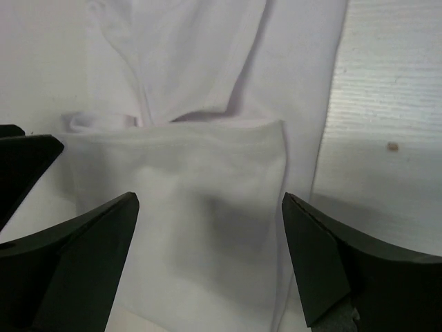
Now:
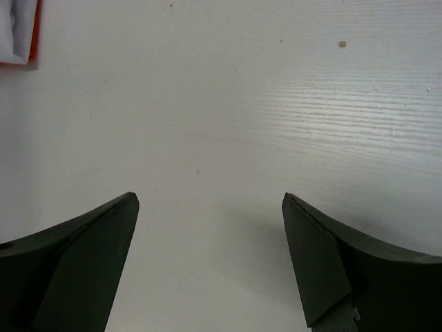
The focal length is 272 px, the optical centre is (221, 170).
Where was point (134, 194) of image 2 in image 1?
on the gripper
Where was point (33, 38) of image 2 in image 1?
out of view
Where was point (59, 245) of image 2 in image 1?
on the gripper
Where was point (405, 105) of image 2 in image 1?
out of view
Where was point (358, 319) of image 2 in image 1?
on the gripper
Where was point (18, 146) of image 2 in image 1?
out of view
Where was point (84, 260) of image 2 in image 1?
on the gripper
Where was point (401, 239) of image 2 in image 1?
out of view
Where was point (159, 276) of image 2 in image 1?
out of view
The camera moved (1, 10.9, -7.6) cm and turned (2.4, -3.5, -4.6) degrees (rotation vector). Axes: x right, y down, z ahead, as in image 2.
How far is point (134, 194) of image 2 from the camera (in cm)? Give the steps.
Match in image 1: it moves with the camera, so can't triangulate
Depth by eye ~ 14.9 cm
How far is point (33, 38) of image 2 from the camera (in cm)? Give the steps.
Match in image 1: out of view, so can't triangulate
Depth by eye ~ 47.7 cm
